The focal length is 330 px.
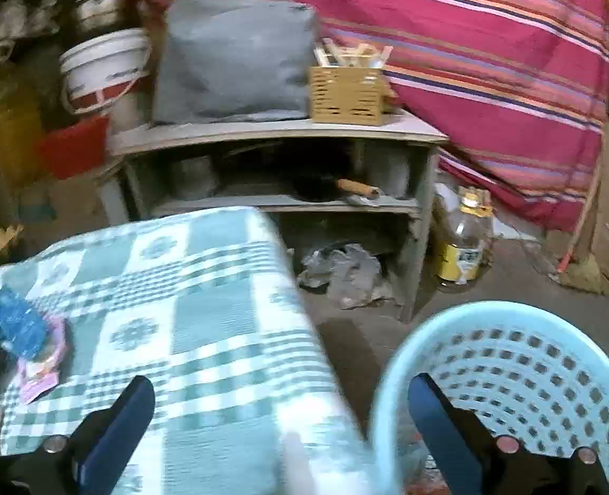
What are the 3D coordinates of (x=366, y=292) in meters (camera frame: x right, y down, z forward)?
(0.186, 0.131, 0.965)

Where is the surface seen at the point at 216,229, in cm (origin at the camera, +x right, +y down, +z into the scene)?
(-11.4, -2.4, 41.5)

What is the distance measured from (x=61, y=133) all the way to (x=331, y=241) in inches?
32.52

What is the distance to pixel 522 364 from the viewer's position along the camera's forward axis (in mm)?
264

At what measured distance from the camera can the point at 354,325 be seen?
93.0cm

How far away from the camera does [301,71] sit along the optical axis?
0.675m

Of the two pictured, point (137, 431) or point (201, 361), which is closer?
point (137, 431)

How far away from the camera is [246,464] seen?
0.167 meters

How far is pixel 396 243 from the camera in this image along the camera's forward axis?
96.7 cm

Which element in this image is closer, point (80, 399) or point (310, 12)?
point (80, 399)

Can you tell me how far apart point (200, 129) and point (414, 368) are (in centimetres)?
71.5

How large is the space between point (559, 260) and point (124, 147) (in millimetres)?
1674

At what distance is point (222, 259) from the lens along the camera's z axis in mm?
357

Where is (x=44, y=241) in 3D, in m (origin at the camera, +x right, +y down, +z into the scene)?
(-0.701, -0.037, 0.684)

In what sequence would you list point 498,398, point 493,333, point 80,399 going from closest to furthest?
1. point 80,399
2. point 493,333
3. point 498,398

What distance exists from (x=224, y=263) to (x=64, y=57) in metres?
0.931

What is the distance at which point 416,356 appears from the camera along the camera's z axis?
0.708ft

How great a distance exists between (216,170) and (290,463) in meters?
0.814

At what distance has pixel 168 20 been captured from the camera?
2.113ft

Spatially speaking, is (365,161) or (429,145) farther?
(365,161)

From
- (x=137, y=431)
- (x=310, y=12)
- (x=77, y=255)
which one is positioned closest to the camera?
(x=137, y=431)

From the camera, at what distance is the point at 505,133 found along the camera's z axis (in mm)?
951

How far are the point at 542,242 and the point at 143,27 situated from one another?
1820mm
